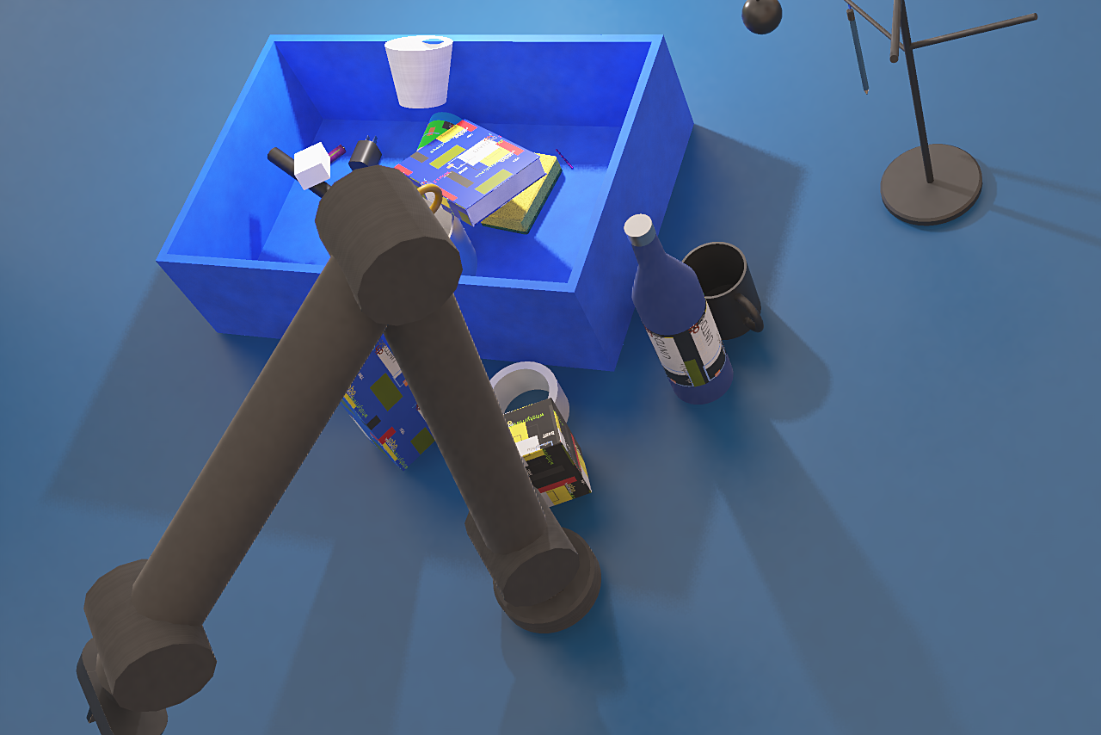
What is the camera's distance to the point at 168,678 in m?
1.325

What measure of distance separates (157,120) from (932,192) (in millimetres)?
1242

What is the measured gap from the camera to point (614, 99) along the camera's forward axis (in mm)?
2038

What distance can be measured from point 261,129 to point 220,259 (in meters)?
0.282

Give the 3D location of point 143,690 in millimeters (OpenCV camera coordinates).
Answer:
(-356, 282, 1321)

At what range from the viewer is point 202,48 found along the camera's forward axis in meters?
2.476

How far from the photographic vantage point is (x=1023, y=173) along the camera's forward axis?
1.840 meters

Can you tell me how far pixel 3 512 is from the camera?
2054mm

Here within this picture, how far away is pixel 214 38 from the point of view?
2.481m

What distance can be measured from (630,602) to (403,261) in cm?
62.7

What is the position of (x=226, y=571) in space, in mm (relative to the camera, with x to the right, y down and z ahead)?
(-282, 178, 1316)

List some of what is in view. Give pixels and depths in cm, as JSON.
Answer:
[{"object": "ball", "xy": [761, 15], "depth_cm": 157.6}, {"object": "box", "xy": [549, 452], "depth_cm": 169.9}]

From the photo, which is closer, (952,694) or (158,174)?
(952,694)

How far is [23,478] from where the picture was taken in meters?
2.077

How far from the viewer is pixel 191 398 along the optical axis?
2061 millimetres

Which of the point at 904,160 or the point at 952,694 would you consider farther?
the point at 904,160

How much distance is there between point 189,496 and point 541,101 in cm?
96.6
